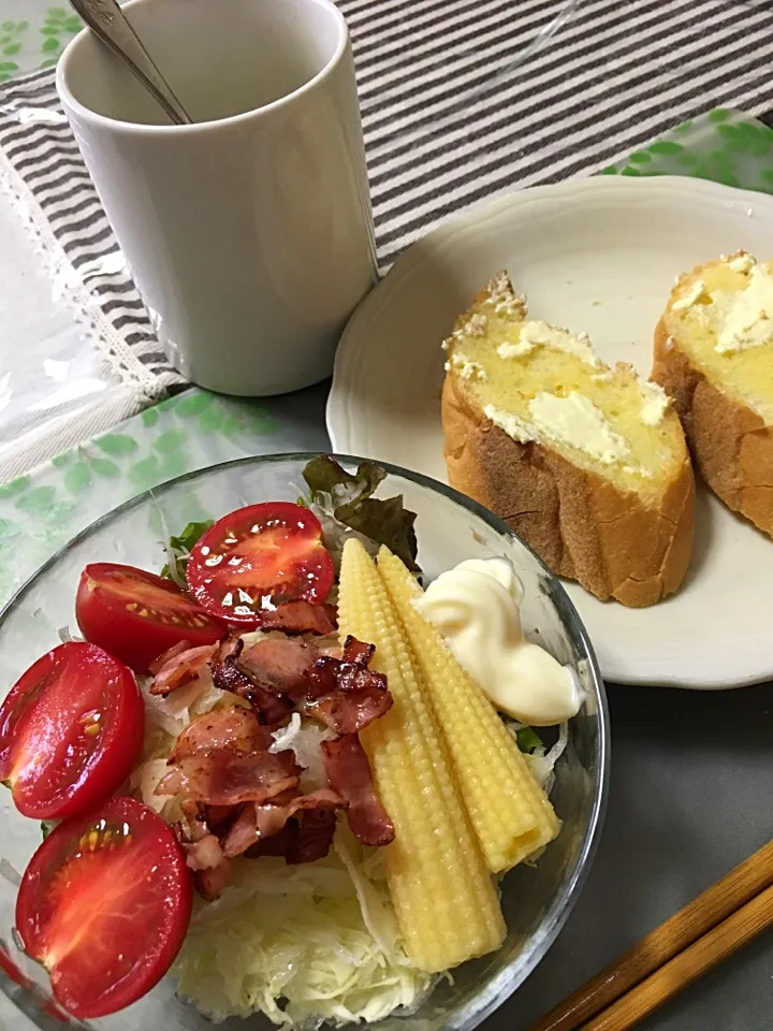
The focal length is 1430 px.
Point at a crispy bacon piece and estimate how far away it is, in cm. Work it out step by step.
Location: (231, 777)
Edges: (161, 781), (301, 771)
Size in the image = √((301 − 161)² + (781 − 771)²) = 140 px
True size ≈ 2.9 cm
Distance = focal length × true size / size in the image = 1430 × 2.9 / 140 = 29.6 cm
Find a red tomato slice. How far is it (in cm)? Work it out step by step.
Location: (106, 905)
Edges: (81, 1017), (128, 798)
Size in the image = √((128 − 81)² + (1017 − 798)²) = 224 px
True size ≈ 4.5 cm
Distance = focal length × true size / size in the image = 1430 × 4.5 / 224 = 28.7 cm
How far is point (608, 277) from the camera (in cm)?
43.4
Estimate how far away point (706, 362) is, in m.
0.391
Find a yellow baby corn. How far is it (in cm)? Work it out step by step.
Location: (419, 792)
Edges: (354, 540), (461, 962)
Size in the image = √((461 − 354)² + (962 − 540)²) = 435 px
True size ≈ 8.9 cm
Distance = focal length × true size / size in the image = 1430 × 8.9 / 435 = 29.3 cm
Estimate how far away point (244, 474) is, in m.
0.365
